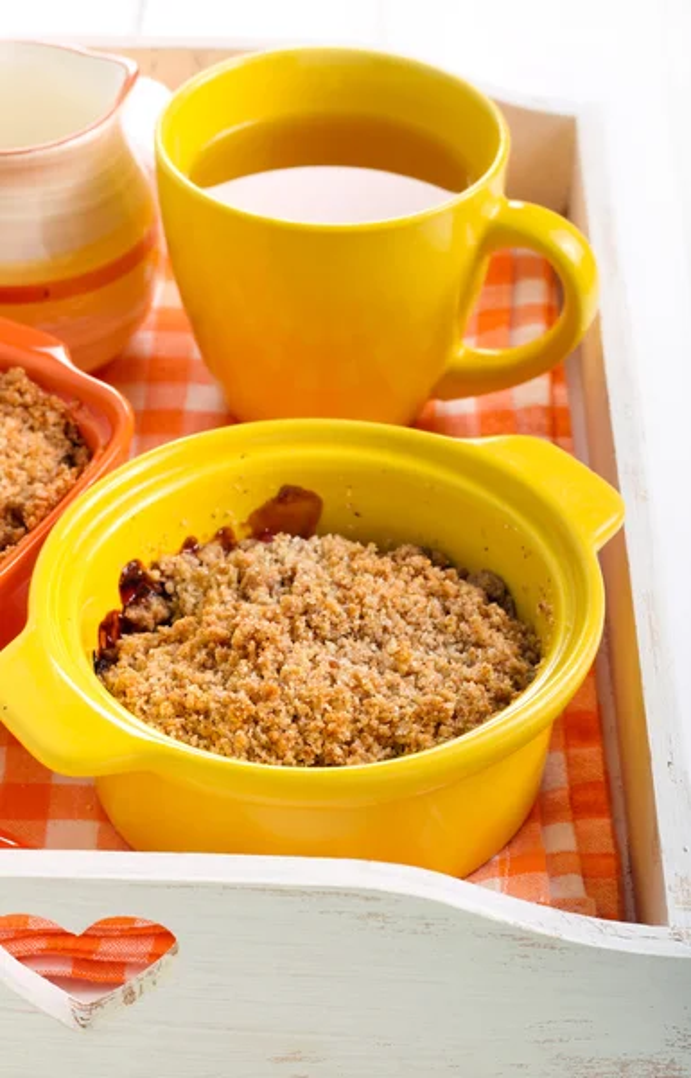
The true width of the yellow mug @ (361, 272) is nine centimetres.
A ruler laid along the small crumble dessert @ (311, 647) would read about nine centimetres.
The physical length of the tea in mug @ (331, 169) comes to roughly seven centimetres.
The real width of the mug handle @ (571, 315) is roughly three centimetres.
